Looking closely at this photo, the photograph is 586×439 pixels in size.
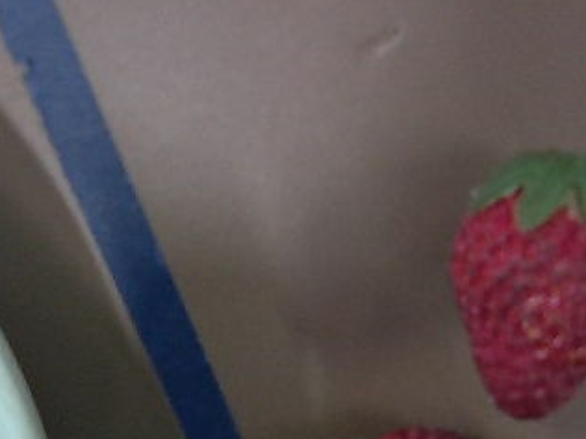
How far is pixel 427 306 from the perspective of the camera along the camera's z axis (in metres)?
0.149

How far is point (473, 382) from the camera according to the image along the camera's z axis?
0.503ft

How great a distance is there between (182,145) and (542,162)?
0.056 m

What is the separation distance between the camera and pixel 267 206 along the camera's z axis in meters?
0.144

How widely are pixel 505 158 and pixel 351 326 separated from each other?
0.127 ft

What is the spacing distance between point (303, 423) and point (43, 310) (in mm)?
50

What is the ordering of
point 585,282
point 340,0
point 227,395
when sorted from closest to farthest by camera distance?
point 585,282 < point 340,0 < point 227,395

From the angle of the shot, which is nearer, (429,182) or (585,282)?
(585,282)

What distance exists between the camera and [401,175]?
142 mm

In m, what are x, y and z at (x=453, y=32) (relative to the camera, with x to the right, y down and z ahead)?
(0.025, -0.029, 0.136)

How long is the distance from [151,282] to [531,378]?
66 mm

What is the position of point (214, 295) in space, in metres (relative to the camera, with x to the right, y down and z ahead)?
(-0.014, 0.013, 0.149)

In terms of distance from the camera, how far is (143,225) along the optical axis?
0.478ft

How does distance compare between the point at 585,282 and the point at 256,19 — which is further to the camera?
the point at 256,19

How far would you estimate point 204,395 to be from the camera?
0.155 meters

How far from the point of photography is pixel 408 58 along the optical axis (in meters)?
0.137

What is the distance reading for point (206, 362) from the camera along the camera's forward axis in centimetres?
15.3

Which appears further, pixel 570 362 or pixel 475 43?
pixel 475 43

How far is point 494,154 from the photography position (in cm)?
14.1

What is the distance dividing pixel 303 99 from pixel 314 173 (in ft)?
0.040

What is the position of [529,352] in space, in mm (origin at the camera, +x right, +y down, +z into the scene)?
(32, 18, 117)

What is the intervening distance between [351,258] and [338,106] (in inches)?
1.01

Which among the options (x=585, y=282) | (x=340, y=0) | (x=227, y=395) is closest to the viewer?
(x=585, y=282)
